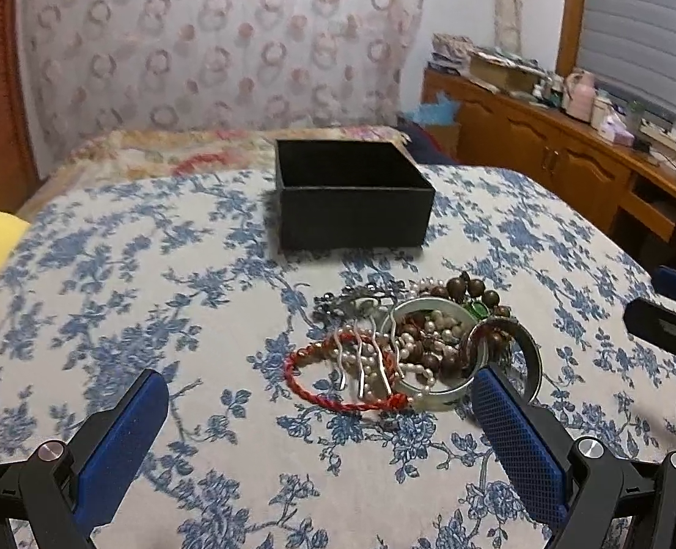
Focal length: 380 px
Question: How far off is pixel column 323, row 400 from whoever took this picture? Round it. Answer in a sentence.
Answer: I'd say 20 cm.

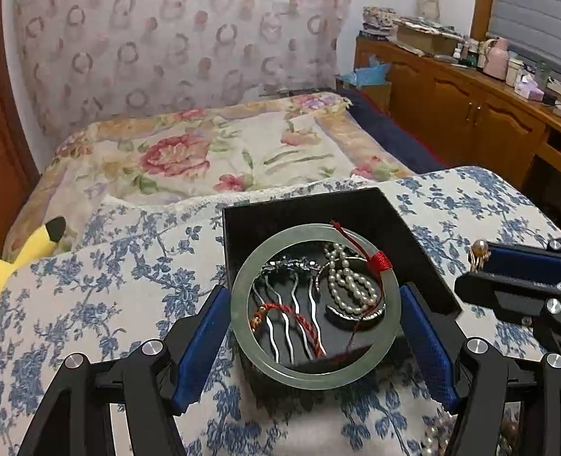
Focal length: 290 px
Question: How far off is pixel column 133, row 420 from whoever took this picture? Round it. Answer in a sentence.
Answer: I'd say 5 cm.

